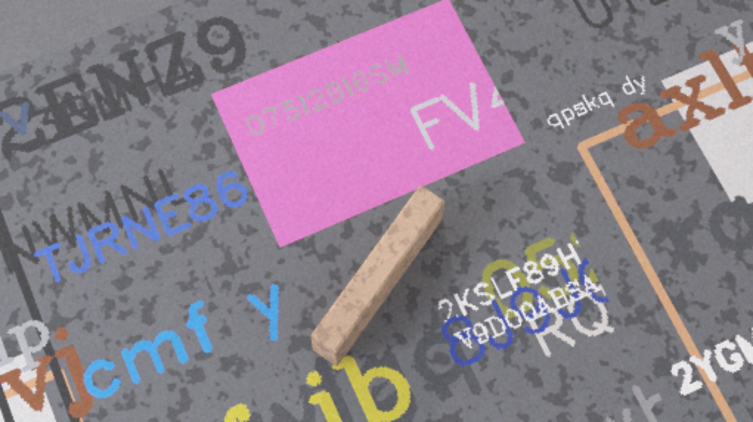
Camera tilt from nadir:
19 degrees
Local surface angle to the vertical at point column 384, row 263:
89 degrees
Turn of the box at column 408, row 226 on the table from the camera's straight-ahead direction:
33 degrees
